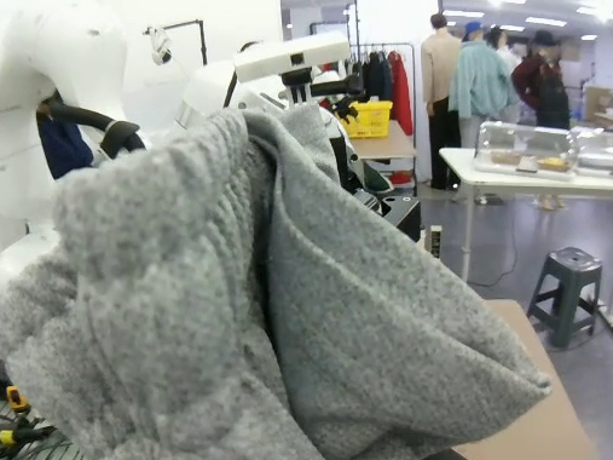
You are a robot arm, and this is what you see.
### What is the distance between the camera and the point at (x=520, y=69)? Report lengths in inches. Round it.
~134 in

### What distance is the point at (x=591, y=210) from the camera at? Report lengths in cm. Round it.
~360 cm

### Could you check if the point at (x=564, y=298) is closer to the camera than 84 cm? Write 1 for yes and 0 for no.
0

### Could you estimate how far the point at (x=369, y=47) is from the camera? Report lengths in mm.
~4095 mm

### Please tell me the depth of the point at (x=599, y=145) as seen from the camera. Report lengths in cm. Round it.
~163 cm

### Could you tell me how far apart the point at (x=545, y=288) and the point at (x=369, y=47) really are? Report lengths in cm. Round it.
~292 cm

